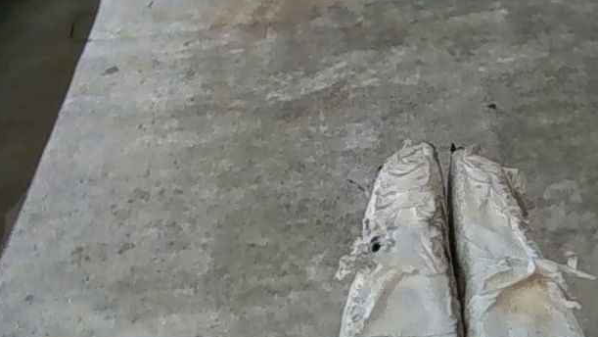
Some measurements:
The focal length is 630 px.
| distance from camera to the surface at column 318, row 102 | 104.2 centimetres |
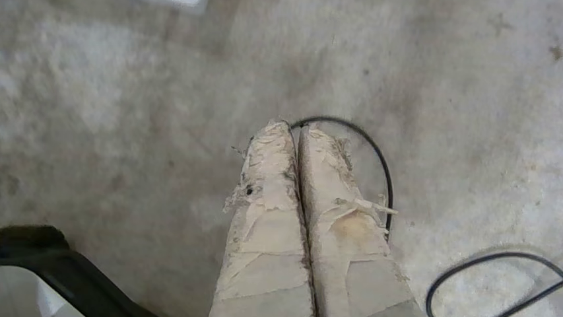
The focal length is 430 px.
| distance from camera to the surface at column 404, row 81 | 59.2 centimetres |
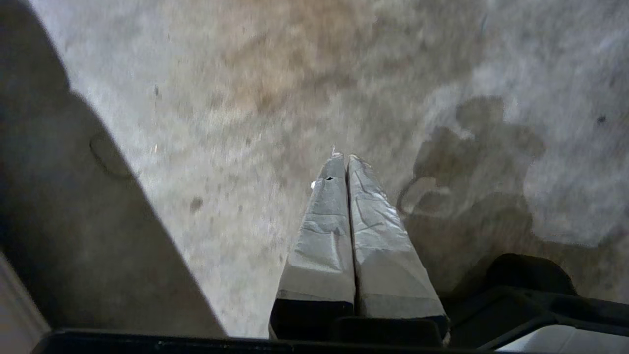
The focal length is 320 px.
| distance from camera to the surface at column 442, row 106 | 50.2 centimetres |
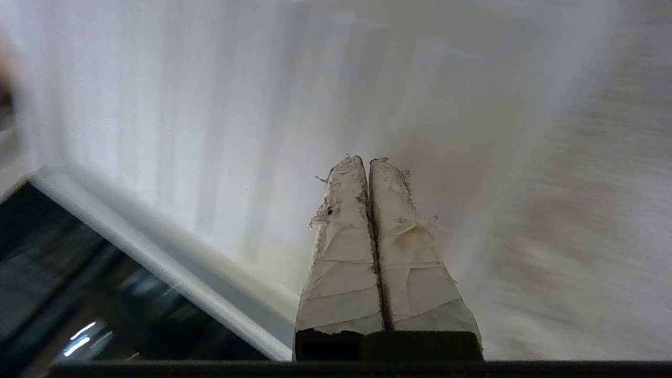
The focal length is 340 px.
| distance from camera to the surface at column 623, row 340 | 20.5 centimetres |
